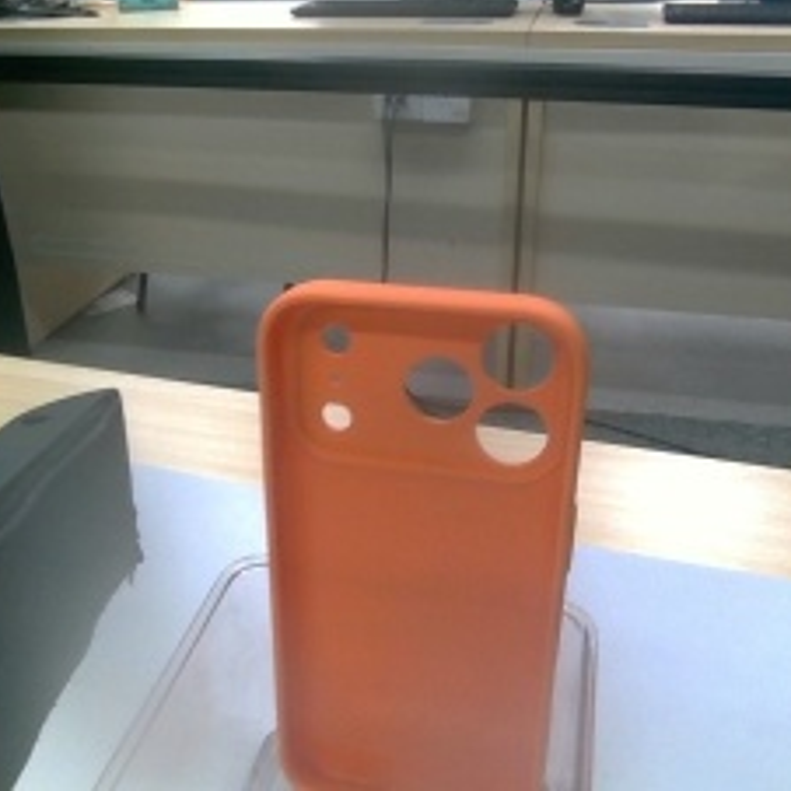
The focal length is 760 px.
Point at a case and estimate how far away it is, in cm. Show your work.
Position in the image: (421, 544)
Edges: (267, 535), (572, 535)
Apparent size = 572 - 267 = 305 px
Real size ≈ 7.6 cm
Depth = focal length * real size / apparent size = 760 * 7.6 / 305 = 18.9 cm
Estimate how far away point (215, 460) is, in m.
0.400
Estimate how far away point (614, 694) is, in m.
0.255
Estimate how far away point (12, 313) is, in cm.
133.7
